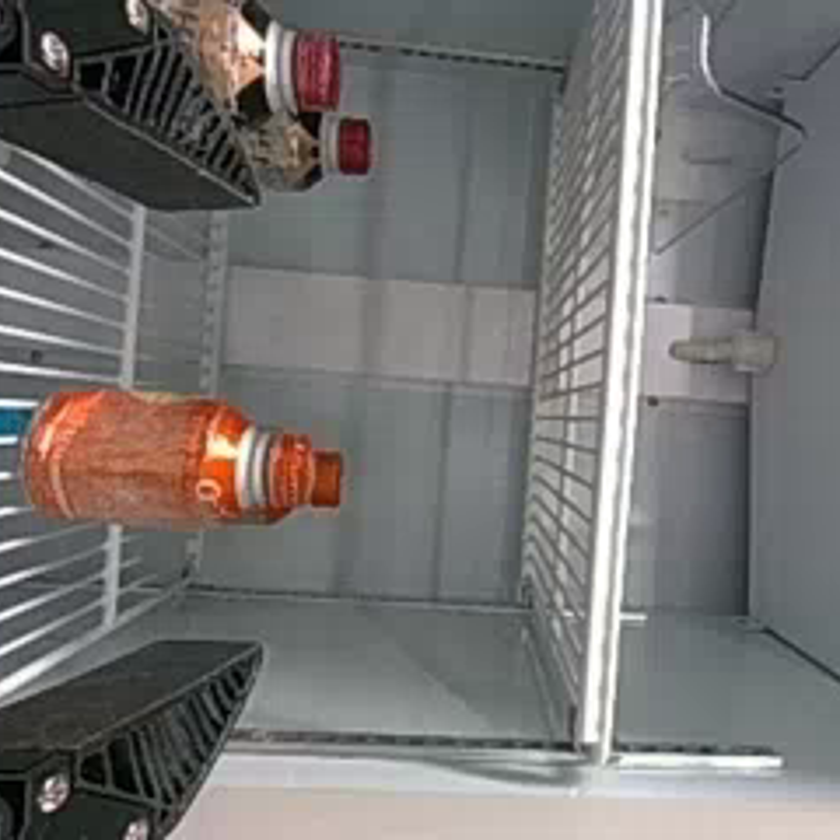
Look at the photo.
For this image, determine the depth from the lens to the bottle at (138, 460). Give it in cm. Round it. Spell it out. Thirty-six centimetres.
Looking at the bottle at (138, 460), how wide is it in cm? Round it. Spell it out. Six centimetres.
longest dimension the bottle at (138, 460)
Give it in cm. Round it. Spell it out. Eighteen centimetres.
